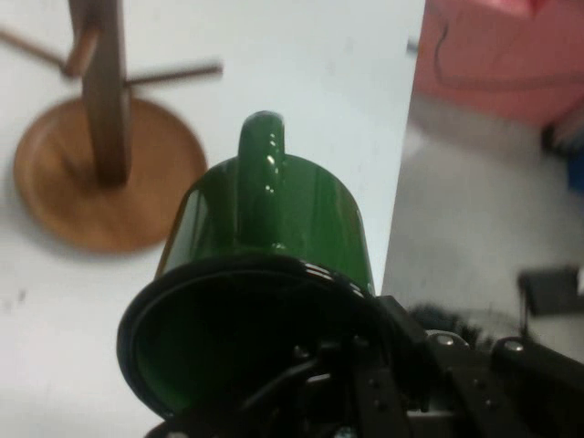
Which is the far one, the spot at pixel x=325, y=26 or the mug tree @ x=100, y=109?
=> spot at pixel x=325, y=26
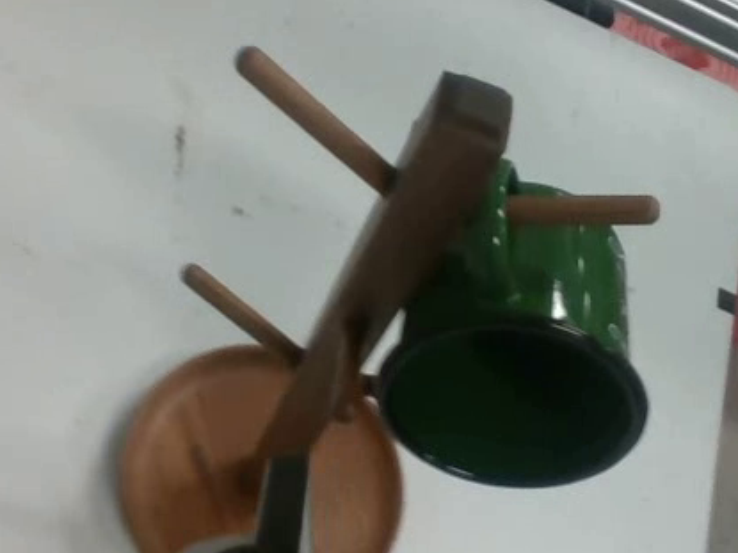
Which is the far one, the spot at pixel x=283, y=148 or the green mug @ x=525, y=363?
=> spot at pixel x=283, y=148
